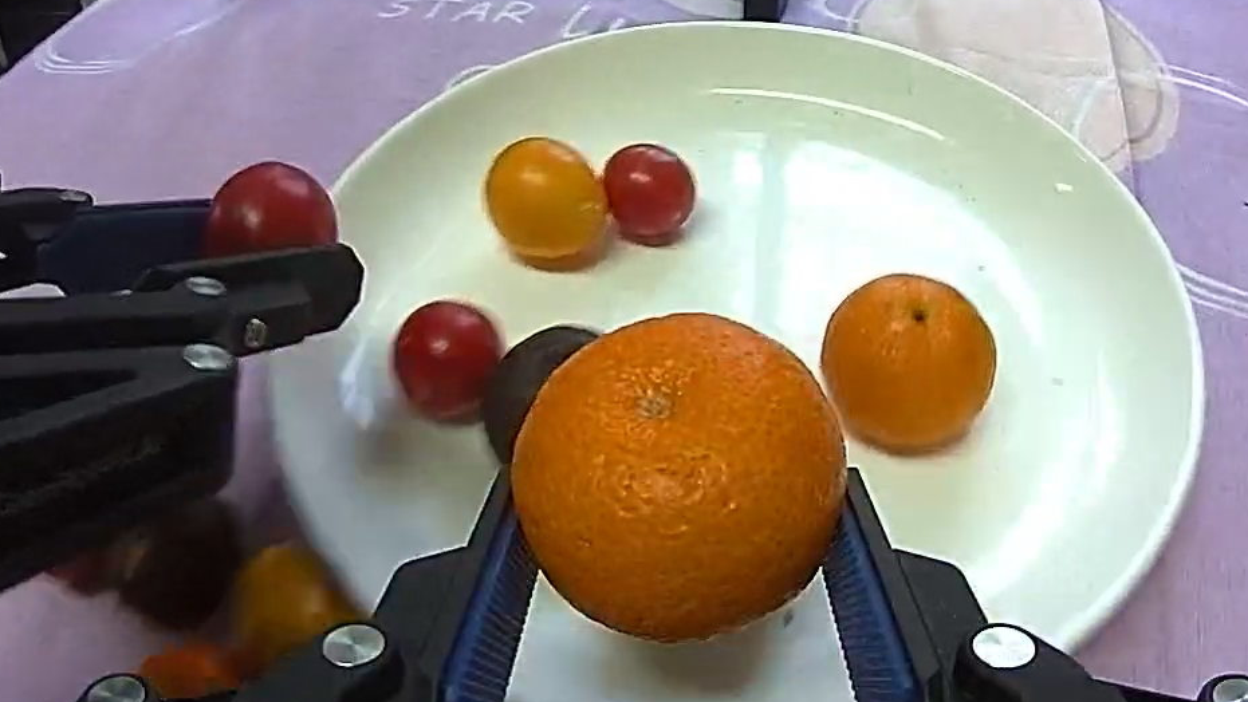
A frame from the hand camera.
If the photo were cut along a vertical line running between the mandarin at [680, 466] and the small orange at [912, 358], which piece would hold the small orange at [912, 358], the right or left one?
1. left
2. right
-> 2
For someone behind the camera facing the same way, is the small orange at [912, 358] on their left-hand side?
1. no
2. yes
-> 1
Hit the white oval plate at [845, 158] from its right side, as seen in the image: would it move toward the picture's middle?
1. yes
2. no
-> 1
